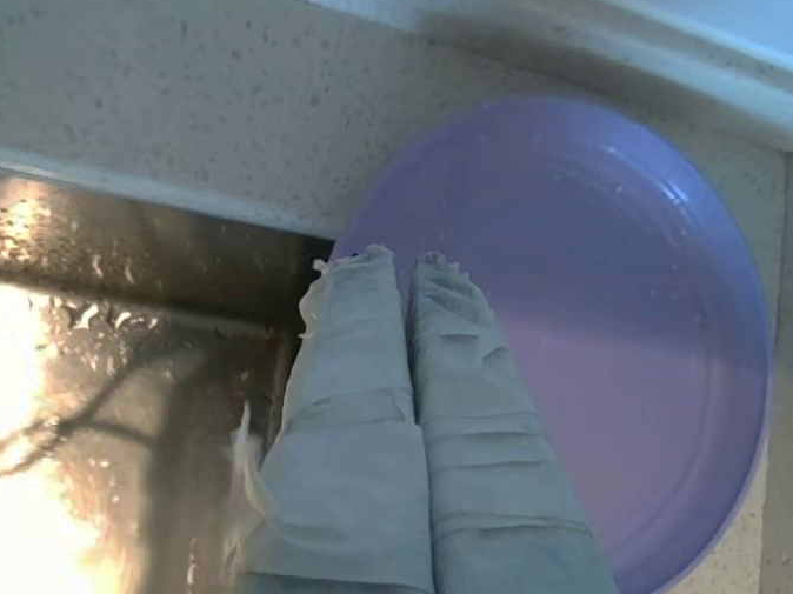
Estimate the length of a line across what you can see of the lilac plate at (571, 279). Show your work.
Real size ≈ 18.9 cm
Edge pixels: (443, 126), (746, 487)
Apparent size = √((746 − 443)² + (487 − 126)²) = 471 px
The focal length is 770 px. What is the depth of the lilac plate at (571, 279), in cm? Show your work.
Distance from the camera = focal length × real size ÷ apparent size = 770 × 18.9 ÷ 471 = 30.9 cm
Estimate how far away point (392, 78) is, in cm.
30.7
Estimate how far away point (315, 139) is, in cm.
29.6
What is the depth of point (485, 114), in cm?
28.1
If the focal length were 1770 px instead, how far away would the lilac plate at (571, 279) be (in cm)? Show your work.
Distance from the camera = focal length × real size ÷ apparent size = 1770 × 18.9 ÷ 471 = 71.0 cm
